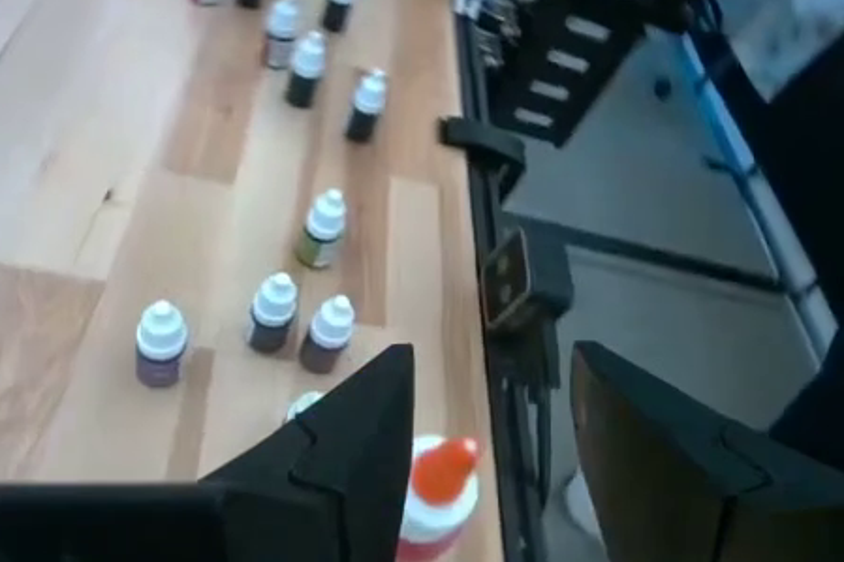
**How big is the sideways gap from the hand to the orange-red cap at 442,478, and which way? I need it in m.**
0.010 m left

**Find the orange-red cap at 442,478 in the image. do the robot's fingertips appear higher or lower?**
higher

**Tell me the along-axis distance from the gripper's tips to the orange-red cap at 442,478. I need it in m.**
approximately 0.035 m

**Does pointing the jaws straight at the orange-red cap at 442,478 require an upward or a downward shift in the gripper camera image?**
down

